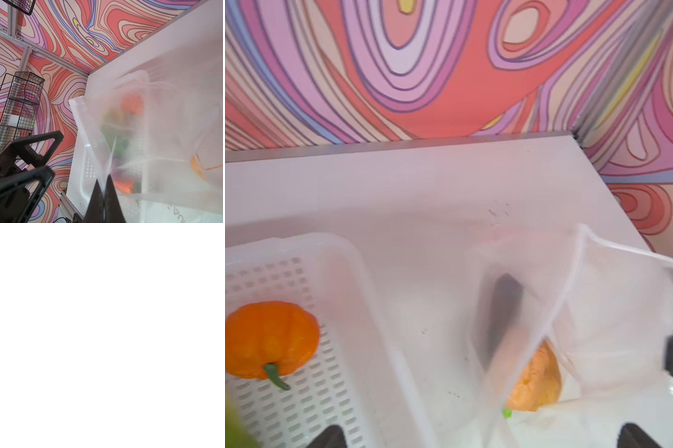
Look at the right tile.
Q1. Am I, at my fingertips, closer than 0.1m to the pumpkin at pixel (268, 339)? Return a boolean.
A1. false

